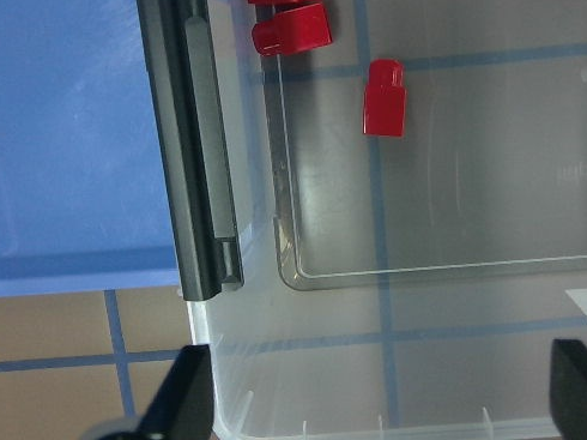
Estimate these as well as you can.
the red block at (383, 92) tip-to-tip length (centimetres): 5.9
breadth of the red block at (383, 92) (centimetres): 3.1
